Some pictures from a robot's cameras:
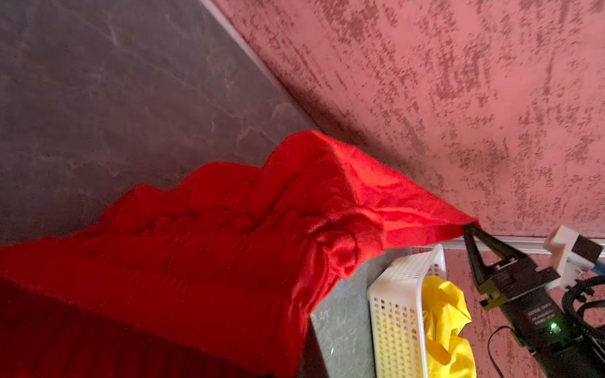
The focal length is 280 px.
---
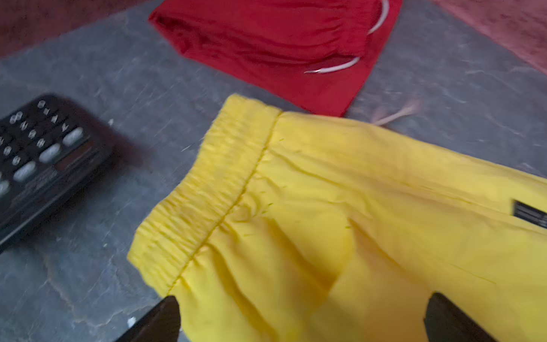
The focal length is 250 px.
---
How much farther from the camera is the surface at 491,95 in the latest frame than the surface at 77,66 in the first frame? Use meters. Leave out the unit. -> 0.127
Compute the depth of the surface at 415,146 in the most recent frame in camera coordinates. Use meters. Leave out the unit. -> 0.229
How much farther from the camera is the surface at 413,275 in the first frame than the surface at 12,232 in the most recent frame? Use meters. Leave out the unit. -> 0.312
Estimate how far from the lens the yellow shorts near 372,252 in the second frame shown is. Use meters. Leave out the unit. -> 0.195
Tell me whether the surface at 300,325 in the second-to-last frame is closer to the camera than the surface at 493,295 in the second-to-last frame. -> Yep.
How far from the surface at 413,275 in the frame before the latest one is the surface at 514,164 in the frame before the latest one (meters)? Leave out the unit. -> 0.238
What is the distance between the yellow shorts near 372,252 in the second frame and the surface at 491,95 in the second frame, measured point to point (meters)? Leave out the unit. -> 0.279
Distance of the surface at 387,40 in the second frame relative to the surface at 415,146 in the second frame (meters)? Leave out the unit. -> 0.194
